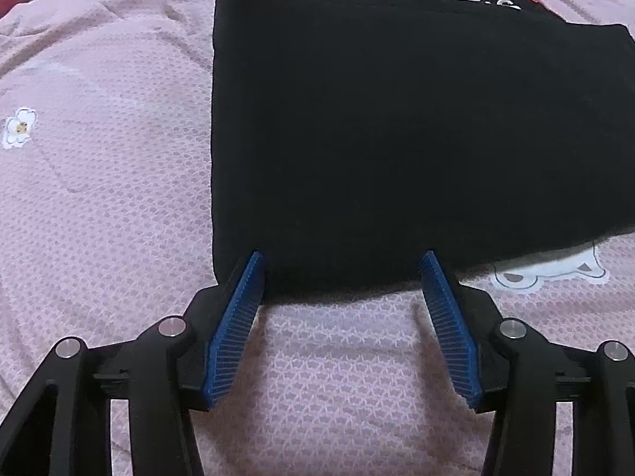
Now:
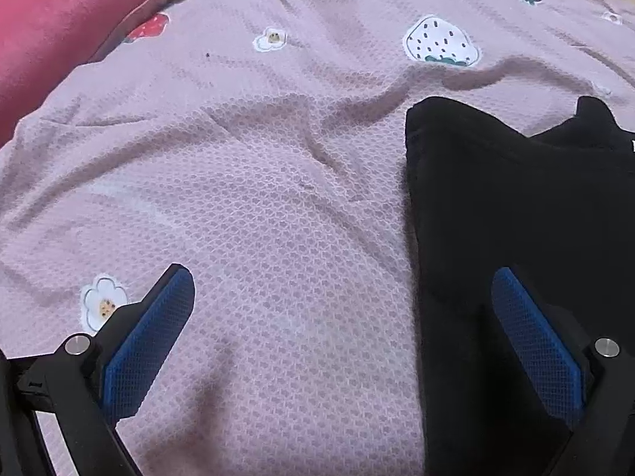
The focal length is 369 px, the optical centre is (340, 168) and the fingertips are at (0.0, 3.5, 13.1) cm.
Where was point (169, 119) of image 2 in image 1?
[78, 14]
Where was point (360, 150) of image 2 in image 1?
[200, 9]
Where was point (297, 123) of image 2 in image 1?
out of view
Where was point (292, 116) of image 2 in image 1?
out of view
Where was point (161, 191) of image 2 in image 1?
[65, 53]
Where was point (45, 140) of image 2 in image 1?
out of view
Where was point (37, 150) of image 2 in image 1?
out of view
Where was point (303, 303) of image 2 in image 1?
[144, 92]
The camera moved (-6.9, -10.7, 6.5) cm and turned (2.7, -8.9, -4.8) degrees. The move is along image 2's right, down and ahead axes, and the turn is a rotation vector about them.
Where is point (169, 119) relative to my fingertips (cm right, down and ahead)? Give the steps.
Match in image 1: (78, 14)
Lens distortion: too large to triangulate
Estimated depth ≈ 21.2 cm
Right of the camera ≈ -10.7 cm
Down from the camera ≈ -3.1 cm
Offset = (right, down, depth) − fingertips = (-10.7, -3.1, 21.2) − (0.0, 3.5, 13.1) = (-10.7, -6.6, 8.1) cm
If I closed now, would that point be between the fingertips? no
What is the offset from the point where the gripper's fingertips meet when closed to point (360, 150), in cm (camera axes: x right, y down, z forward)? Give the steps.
Match in image 1: (200, 9)
Lens distortion: too large to triangulate
Estimated depth ≈ 20.3 cm
Right of the camera = (x − centre x) × depth / focal length = (360 − 340) × 20.3 / 369 = 1.1 cm
Down from the camera = (y − centre y) × depth / focal length = (150 − 168) × 20.3 / 369 = -1.0 cm
Offset = (right, down, depth) − fingertips = (1.1, -1.0, 20.3) − (0.0, 3.5, 13.1) = (1.1, -4.5, 7.2) cm
If I closed now, would that point be between the fingertips? no
